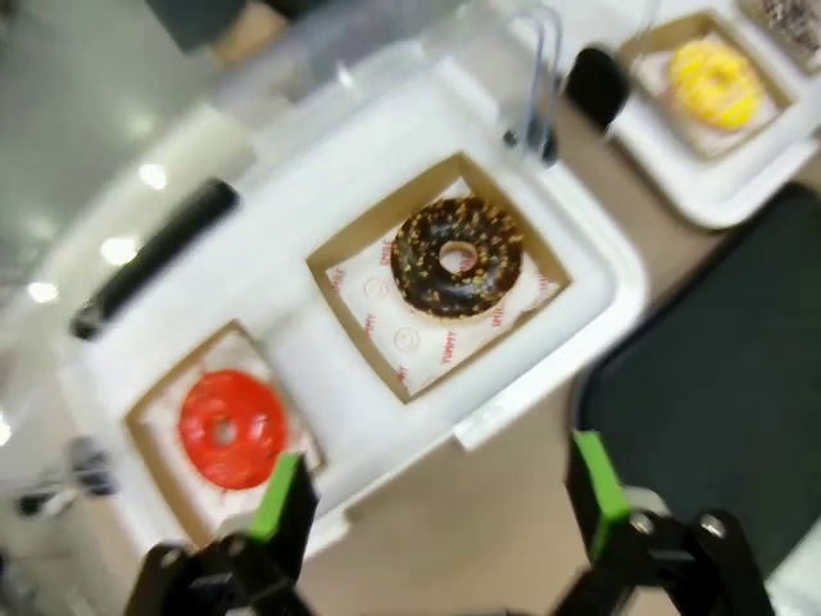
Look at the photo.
How wide is the cardboard holder at [426, 186], so I know how far to open the claw? Round it.
6 inches

What is the distance between the cardboard holder at [426, 186] and the red-glazed donut at [232, 426], measured point to point? Round it.
9 inches

Along the viewing direction, how far away is the red-glazed donut? Round it.
12 inches

